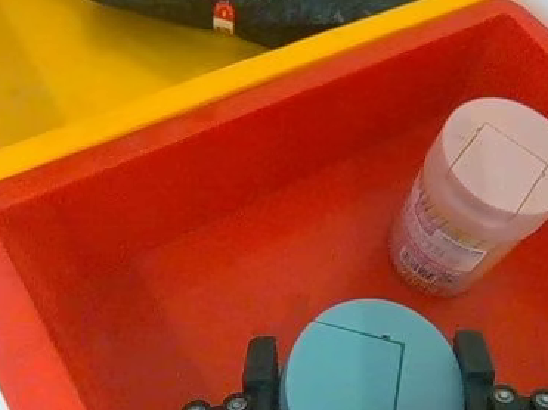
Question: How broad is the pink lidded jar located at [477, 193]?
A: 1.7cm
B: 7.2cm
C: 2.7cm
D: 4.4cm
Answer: D

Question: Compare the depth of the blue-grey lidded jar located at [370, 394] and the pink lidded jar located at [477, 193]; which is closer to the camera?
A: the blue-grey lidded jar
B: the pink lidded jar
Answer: A

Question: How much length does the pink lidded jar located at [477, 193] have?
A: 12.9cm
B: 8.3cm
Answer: B

